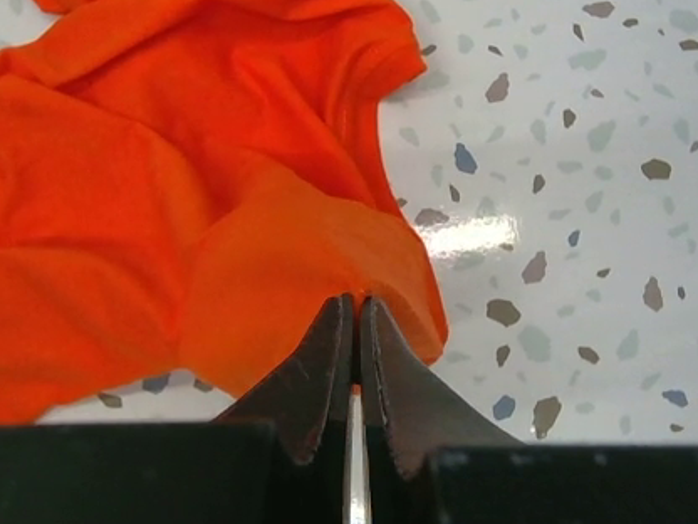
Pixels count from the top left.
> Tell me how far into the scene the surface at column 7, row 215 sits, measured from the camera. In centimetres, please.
40.8 centimetres
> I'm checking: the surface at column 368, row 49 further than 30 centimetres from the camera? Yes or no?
Yes
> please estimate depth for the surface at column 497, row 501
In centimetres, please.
3.2 centimetres
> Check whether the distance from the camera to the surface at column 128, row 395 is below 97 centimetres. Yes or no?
Yes
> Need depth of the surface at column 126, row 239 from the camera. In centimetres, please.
40.1 centimetres
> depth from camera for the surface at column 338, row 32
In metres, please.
0.408 metres
